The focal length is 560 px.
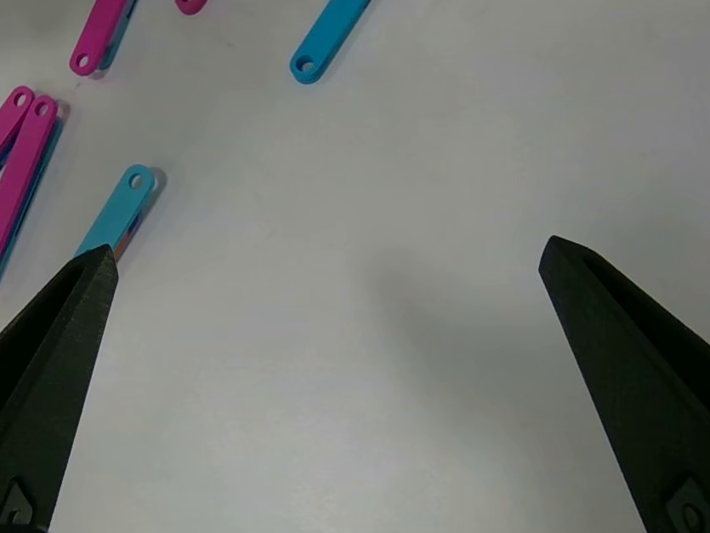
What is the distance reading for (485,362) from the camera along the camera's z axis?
0.848ft

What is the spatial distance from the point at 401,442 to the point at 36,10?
0.36 metres

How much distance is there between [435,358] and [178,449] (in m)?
0.14

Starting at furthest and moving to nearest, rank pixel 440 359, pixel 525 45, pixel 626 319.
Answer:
pixel 525 45, pixel 440 359, pixel 626 319

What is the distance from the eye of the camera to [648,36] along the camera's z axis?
0.28 metres

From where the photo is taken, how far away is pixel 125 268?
302 mm

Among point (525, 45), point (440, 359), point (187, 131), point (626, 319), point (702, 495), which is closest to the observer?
point (702, 495)

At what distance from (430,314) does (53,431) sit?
0.20 metres

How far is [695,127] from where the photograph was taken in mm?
268

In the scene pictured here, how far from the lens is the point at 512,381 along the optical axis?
10.04 inches

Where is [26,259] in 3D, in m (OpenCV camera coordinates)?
(-0.201, -0.005, 0.316)

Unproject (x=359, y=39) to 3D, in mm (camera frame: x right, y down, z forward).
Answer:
(1, -124, 308)

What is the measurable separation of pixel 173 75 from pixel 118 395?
0.19m

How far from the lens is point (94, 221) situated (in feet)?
0.98

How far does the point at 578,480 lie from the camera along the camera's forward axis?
0.24 meters

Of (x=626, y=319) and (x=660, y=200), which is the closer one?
(x=626, y=319)

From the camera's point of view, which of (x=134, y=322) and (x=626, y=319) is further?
(x=134, y=322)

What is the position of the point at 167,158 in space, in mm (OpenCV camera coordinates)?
(-109, -63, 313)

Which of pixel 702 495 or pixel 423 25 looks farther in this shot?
pixel 423 25

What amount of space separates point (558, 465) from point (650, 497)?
0.16m

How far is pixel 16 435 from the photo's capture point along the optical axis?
0.07 metres

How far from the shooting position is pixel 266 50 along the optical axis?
1.043ft

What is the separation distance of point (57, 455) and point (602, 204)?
249 mm
